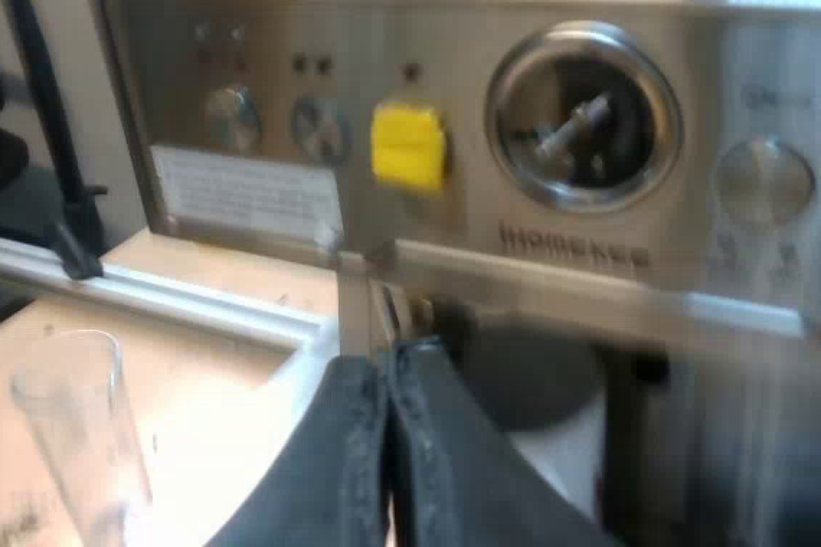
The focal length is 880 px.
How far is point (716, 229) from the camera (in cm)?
21.1
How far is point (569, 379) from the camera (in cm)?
34.5
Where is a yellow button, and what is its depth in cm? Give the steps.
Position in the image: (406, 137)
Opposite edges: (404, 185), (412, 105)
Size in the image = √((412 − 404)² + (185 − 105)²) = 80 px
True size ≈ 2.2 cm
Distance from the camera = focal length × true size / size in the image = 880 × 2.2 / 80 = 24.2 cm
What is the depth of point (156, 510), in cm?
48.1
